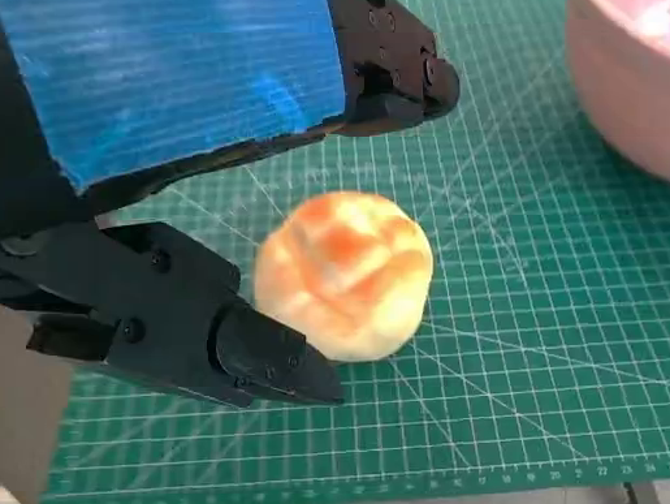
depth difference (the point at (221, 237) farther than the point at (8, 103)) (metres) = 0.22
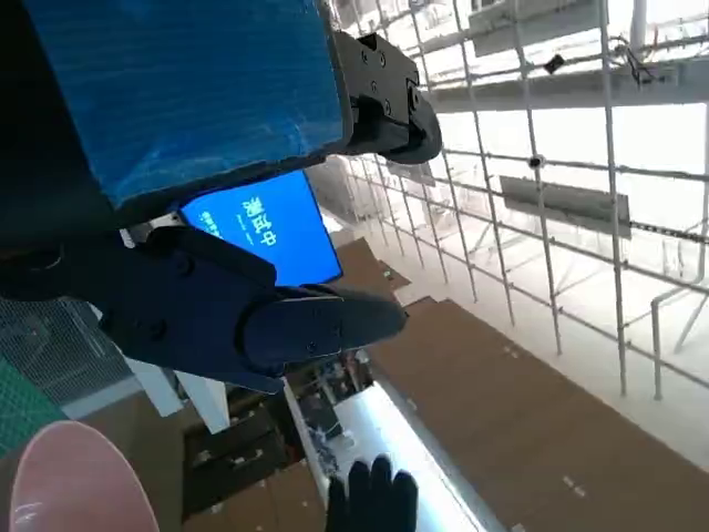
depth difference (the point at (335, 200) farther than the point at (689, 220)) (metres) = 3.24
